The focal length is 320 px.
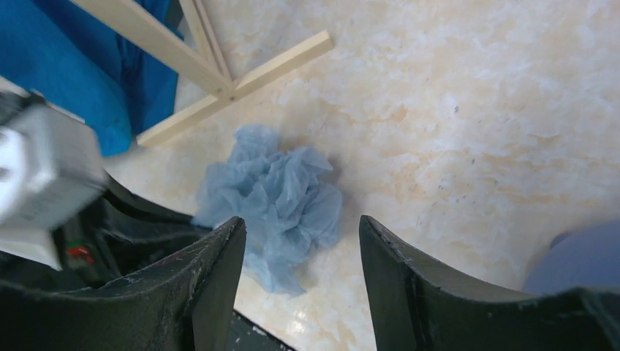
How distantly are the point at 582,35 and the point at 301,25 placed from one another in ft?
0.952

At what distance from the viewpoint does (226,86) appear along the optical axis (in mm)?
357

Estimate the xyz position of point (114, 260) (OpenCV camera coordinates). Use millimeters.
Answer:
(-121, 51, 194)

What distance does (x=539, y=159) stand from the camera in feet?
0.981

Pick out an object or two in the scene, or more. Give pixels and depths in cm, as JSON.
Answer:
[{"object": "bag", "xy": [281, 201], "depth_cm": 27.5}]

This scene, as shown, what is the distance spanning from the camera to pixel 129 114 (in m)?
0.413

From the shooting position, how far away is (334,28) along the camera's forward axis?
14.66 inches

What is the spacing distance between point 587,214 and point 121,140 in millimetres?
506

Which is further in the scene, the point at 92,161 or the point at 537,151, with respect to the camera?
the point at 537,151

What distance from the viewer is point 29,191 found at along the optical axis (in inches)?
4.73

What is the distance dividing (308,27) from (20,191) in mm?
340

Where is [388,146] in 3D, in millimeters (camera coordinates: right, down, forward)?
(84, -33, 339)

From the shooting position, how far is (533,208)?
0.969ft

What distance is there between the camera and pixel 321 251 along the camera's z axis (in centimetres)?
34.3

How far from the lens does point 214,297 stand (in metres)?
0.099

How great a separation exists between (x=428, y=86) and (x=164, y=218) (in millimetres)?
286

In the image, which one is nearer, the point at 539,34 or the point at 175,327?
the point at 175,327

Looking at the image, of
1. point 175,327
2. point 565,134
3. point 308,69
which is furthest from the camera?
point 308,69
